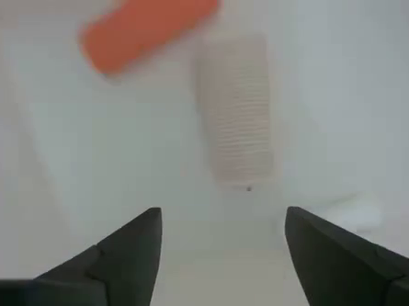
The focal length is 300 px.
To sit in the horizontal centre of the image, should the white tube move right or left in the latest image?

left

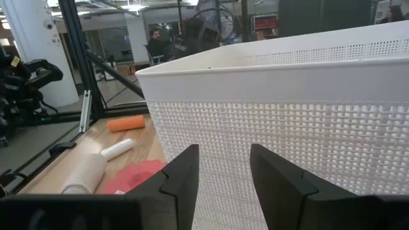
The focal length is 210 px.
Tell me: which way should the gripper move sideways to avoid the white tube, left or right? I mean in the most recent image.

right

